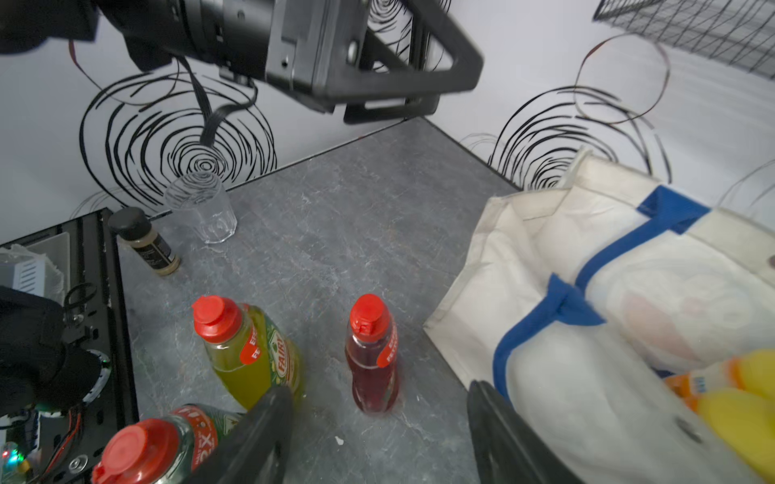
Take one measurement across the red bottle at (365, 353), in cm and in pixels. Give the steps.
Physical span ≈ 4.2 cm
Endpoints: (345, 353), (397, 353)
Apparent span = 397 − 345 = 52 px
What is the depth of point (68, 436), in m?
0.299
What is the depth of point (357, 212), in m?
0.527
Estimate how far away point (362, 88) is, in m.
0.122
